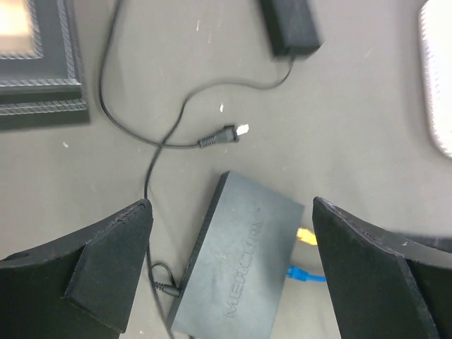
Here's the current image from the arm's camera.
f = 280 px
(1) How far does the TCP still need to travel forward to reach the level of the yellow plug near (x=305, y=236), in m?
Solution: 0.065 m
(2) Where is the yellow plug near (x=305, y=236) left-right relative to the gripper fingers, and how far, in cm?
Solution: 8.6 cm right
